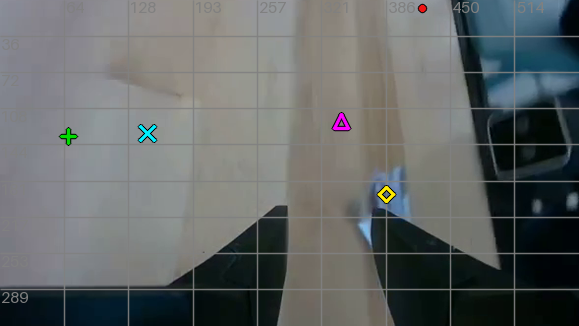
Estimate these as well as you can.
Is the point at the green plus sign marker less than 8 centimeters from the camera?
No.
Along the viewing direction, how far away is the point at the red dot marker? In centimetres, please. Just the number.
25.9
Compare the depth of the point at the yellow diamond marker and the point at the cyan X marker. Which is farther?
point at the yellow diamond marker
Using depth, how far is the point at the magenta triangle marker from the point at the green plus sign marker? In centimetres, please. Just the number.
13.9
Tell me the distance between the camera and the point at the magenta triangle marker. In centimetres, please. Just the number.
19.4
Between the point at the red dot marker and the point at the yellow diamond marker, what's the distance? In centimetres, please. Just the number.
17.1
